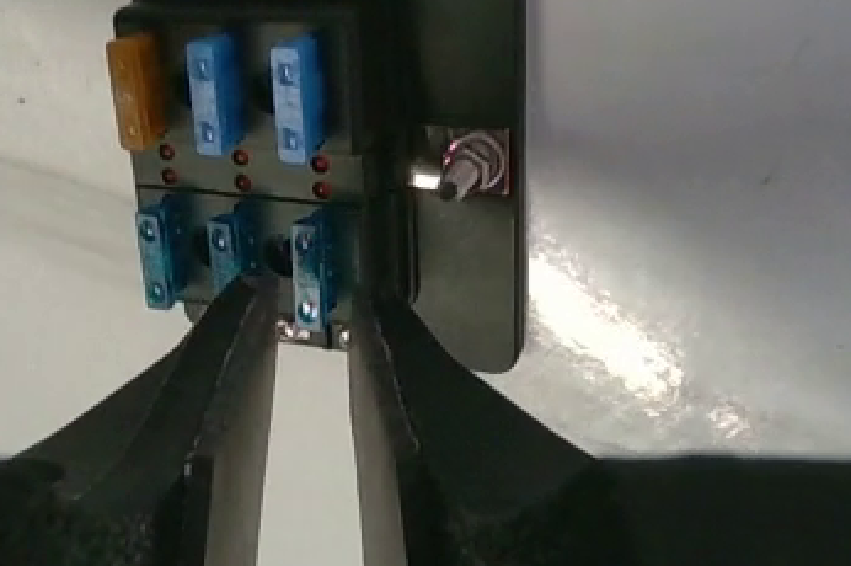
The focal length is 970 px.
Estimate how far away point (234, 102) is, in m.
0.16
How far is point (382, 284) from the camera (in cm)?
16.8
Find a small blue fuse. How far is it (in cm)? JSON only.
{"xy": [161, 225], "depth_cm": 17.3}
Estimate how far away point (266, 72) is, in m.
0.16
